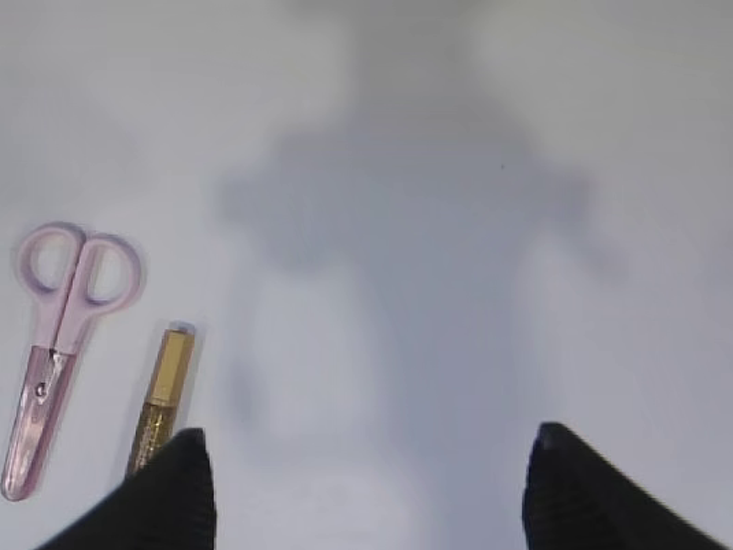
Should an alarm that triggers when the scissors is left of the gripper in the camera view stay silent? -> No
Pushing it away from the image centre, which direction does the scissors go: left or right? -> Left
